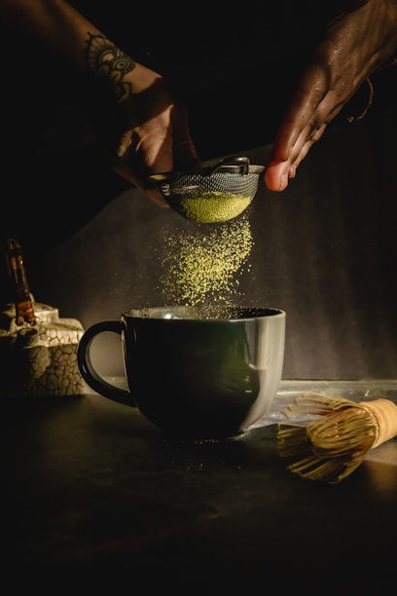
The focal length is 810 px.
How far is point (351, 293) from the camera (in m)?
0.66
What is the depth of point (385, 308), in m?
0.66
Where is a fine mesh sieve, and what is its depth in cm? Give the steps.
Position in the image: (211, 190)
Opposite edges: (163, 197), (258, 182)
Apparent size = sqrt((258 - 163)^2 + (197 - 182)^2) = 96 px
Actual size: about 6.4 cm
Distance = focal length * actual size / apparent size = 810 * 6.4 / 96 = 54.0 cm
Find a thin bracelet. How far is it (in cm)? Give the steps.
Position in the image: (367, 106)
Opposite edges: (350, 123), (372, 82)
Apparent size = sqrt((372 - 350)^2 + (123 - 82)^2) = 47 px
Actual size: about 3.7 cm
Distance = focal length * actual size / apparent size = 810 * 3.7 / 47 = 63.8 cm
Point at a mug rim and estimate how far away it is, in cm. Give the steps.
Position in the image: (205, 313)
Opposite edges: (122, 313), (285, 313)
Apparent size = 285 - 122 = 163 px
Actual size: about 10.4 cm
Distance = focal length * actual size / apparent size = 810 * 10.4 / 163 = 51.7 cm
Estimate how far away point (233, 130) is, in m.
0.66
